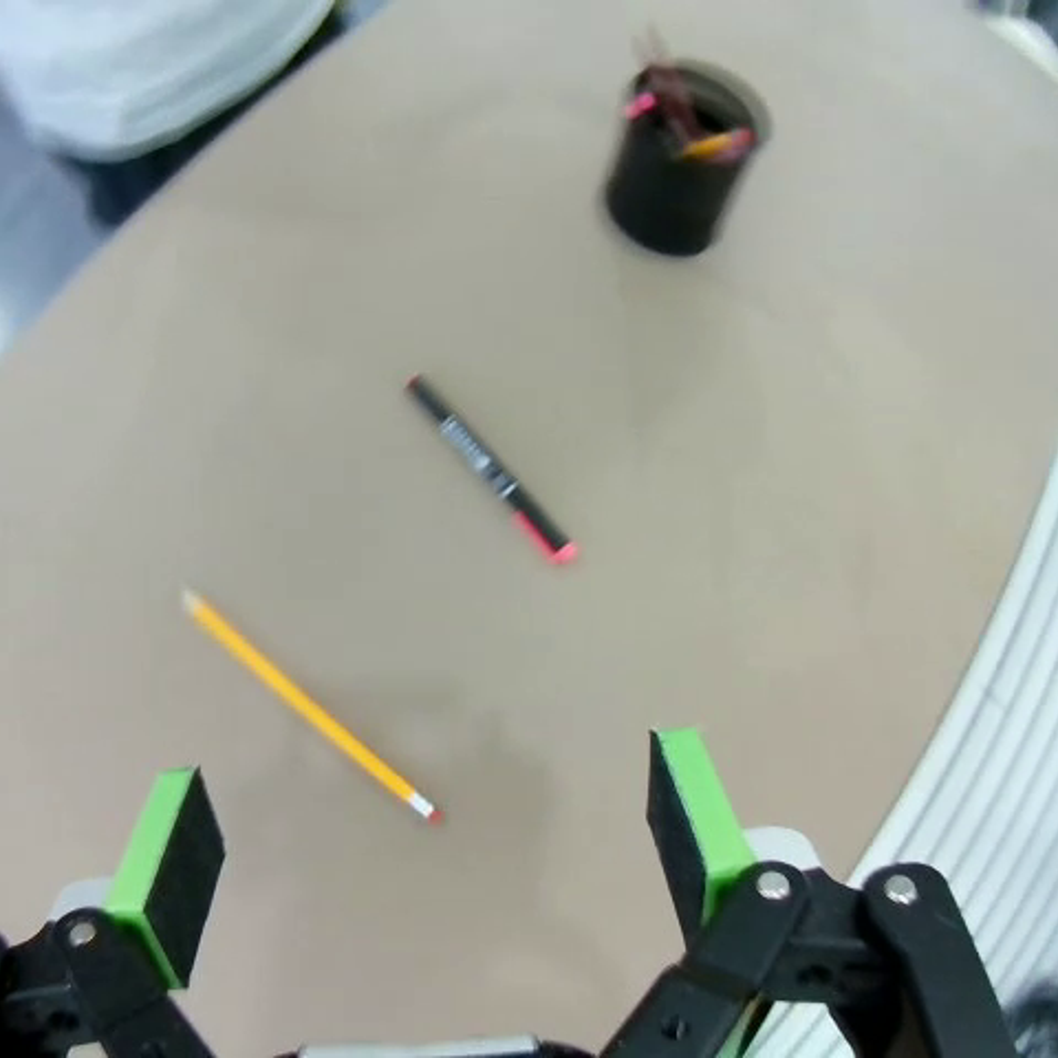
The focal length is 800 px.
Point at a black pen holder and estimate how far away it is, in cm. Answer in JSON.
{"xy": [666, 199], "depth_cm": 42.3}
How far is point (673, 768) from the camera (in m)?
0.124
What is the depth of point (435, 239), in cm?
48.0
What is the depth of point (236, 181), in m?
0.496
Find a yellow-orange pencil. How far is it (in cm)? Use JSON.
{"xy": [201, 611], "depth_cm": 42.3}
